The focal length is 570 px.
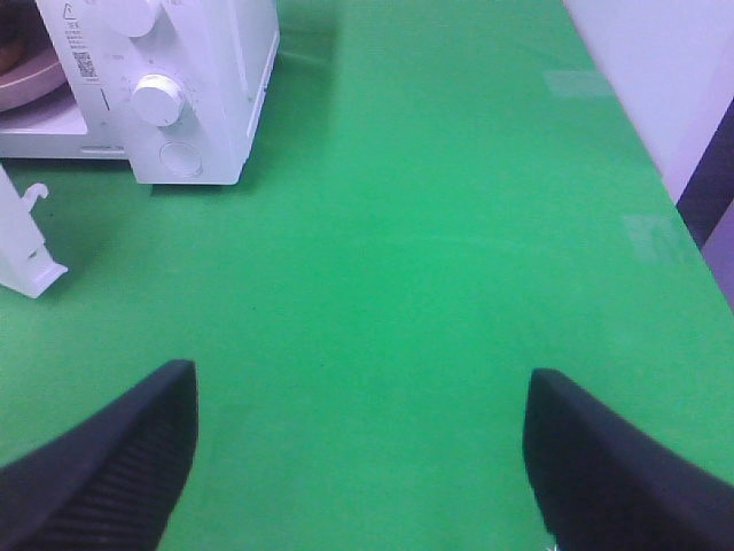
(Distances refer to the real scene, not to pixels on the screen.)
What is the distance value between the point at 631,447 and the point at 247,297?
38.6 centimetres

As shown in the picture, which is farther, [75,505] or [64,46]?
[64,46]

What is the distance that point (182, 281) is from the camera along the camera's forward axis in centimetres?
46.1

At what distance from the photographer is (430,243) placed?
0.49 m

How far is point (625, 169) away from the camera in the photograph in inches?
21.66

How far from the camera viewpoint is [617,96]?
2.072 ft

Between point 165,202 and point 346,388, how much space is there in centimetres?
25.2

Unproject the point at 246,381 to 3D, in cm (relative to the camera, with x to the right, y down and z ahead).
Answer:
(-8.5, 8.9, 40.2)

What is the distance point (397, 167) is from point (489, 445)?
0.28 meters

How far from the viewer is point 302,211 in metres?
0.51

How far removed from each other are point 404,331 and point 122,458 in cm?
35.3

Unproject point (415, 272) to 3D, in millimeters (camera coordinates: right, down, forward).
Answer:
(39, 15, 466)

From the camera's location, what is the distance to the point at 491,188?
0.53 metres

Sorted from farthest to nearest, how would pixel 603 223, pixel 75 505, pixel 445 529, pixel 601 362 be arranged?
pixel 603 223
pixel 601 362
pixel 445 529
pixel 75 505

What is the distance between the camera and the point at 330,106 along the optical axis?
62.3 cm

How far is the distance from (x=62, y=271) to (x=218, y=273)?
119mm

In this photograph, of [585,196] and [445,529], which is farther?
[585,196]

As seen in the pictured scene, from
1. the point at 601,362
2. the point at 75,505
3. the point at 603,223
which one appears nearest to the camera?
the point at 75,505

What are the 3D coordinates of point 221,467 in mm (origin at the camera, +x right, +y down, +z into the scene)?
(-92, 134, 363)

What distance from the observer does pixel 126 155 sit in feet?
1.63

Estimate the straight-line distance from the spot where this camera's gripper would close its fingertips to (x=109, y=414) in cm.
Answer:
5.1

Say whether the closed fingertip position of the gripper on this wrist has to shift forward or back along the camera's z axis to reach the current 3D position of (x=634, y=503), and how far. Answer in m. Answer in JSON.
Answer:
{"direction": "back", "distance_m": 0.038}

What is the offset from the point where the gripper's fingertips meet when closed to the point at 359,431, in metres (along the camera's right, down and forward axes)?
(-0.006, 0.085, 0.256)

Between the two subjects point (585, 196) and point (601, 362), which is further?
point (585, 196)

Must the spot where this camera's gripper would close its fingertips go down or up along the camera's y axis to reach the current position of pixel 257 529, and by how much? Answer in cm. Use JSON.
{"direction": "down", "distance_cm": 13.0}

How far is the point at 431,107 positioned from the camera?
620 millimetres

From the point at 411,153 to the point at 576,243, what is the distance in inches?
7.12
